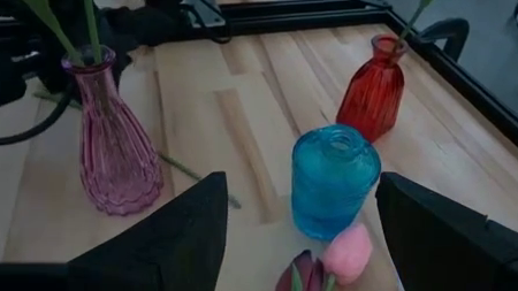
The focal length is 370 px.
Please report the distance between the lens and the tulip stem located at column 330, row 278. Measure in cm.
~28.1 centimetres
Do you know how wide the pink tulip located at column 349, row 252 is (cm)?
~3.1 centimetres
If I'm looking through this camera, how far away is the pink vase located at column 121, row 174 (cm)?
~30.7 centimetres
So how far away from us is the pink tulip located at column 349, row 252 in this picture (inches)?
~11.3 inches
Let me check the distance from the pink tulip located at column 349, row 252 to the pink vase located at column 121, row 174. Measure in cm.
~19.4 centimetres
